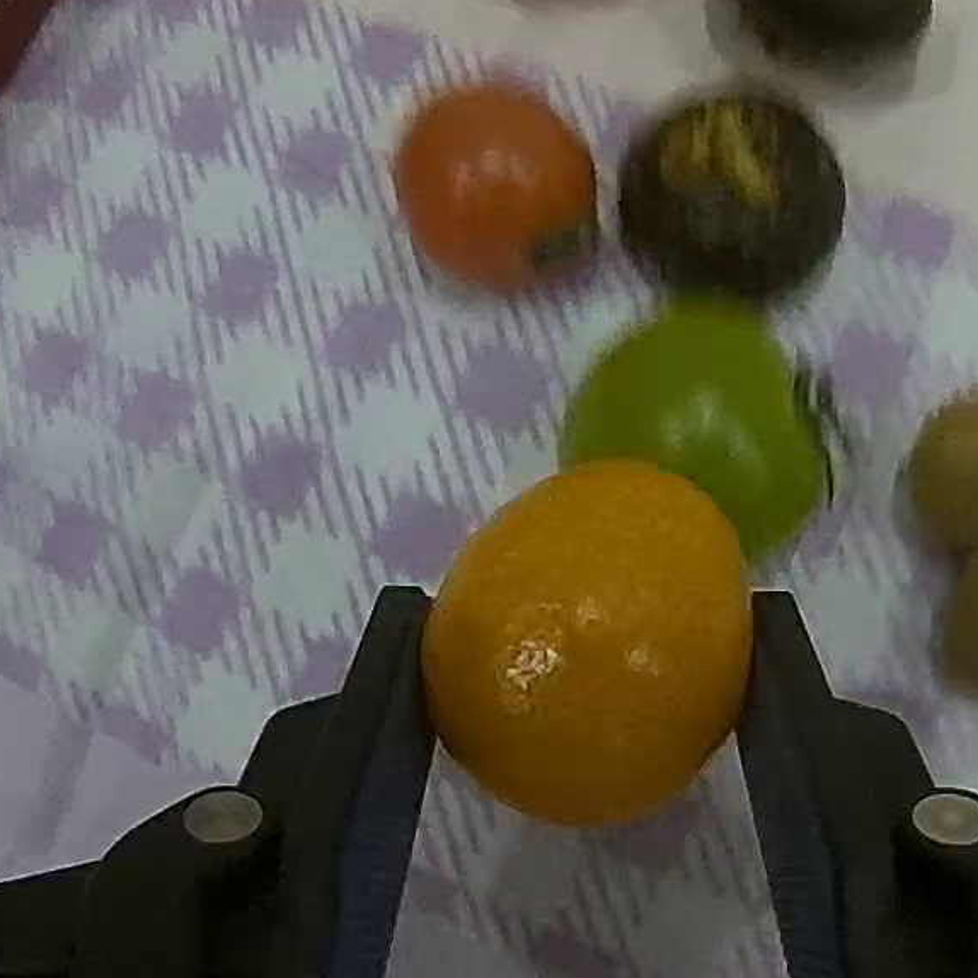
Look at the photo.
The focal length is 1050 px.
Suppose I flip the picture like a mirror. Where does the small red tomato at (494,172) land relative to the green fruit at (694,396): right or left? Right
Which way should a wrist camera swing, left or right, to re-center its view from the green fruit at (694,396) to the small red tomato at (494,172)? Left
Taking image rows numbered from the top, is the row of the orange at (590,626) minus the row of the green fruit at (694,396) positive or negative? Positive
